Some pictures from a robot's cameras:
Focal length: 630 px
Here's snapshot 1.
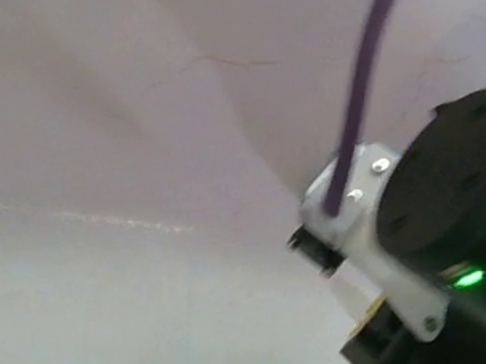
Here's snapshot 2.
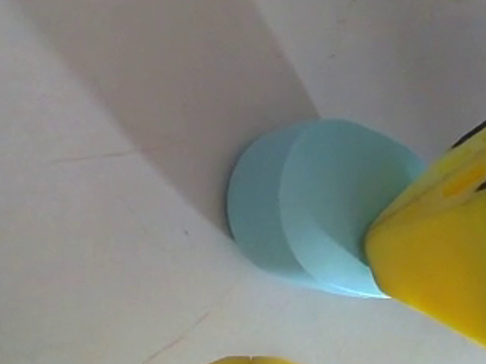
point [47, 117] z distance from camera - 12.9 cm.
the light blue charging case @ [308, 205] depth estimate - 13.9 cm.
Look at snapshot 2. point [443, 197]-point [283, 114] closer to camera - Point [443, 197].
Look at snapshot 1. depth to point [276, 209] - 43.5 cm.
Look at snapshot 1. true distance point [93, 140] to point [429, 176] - 26.7 cm.
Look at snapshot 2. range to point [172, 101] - 14.8 cm.
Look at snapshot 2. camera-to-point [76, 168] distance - 13.2 cm.
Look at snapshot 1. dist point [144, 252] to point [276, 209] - 10.1 cm.
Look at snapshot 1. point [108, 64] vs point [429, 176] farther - Point [108, 64].
